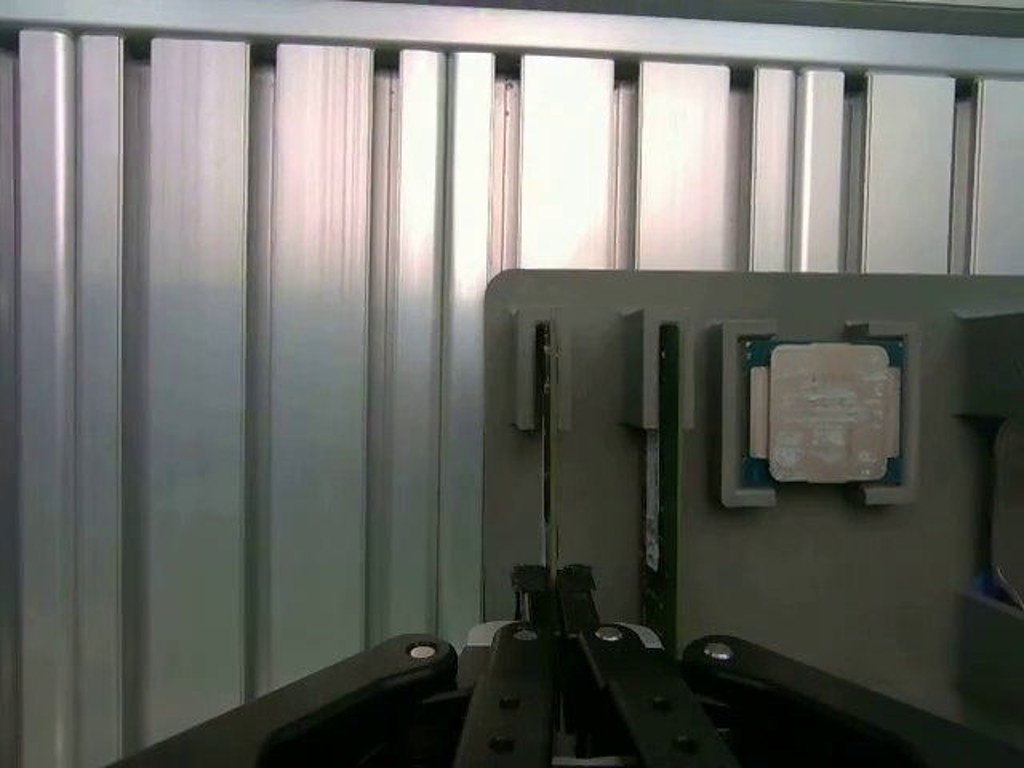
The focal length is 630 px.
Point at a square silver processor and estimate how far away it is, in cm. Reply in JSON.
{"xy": [824, 413], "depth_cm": 19.5}
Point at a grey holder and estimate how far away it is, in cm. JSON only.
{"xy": [800, 594], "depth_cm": 20.9}
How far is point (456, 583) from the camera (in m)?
0.210
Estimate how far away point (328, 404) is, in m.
0.208
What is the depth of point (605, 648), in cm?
10.3
